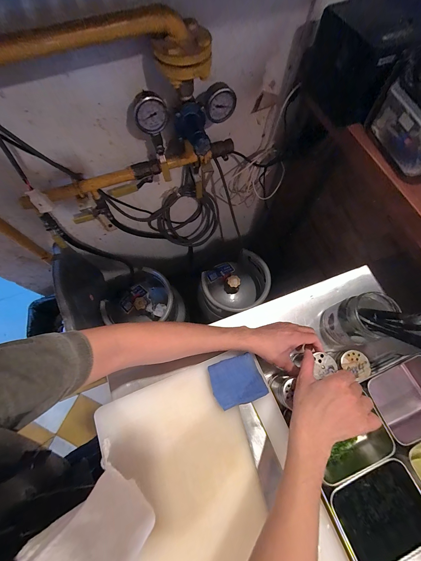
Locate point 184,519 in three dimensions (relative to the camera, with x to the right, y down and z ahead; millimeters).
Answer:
(-38, 356, 340)

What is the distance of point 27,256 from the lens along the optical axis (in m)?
0.74

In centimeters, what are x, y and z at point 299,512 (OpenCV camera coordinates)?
(9.4, 24.6, 24.2)

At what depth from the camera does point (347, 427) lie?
29.0 cm

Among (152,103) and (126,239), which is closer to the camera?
(152,103)

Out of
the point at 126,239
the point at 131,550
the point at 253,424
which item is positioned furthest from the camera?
the point at 126,239

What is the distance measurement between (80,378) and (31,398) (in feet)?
0.15

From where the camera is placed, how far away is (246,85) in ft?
1.71

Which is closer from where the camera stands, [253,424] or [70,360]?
[70,360]

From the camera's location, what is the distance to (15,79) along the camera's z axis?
360 mm

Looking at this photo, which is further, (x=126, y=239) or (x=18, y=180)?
(x=126, y=239)

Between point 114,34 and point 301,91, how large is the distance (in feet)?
1.37

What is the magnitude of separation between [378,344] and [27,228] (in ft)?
2.94

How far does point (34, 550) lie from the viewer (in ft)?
0.55

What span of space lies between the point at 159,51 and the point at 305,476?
0.65m

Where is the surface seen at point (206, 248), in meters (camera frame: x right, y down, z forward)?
(-0.019, -0.166, 1.186)

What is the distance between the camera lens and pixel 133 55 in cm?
39.7

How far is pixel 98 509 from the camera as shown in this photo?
219mm

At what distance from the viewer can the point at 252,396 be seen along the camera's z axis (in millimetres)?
381

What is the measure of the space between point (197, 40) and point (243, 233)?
2.659 feet

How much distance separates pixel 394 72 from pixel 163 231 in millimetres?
697

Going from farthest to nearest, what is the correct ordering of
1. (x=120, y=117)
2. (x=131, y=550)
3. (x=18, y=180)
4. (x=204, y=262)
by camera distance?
(x=204, y=262) → (x=18, y=180) → (x=120, y=117) → (x=131, y=550)

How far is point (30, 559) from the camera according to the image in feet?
0.53
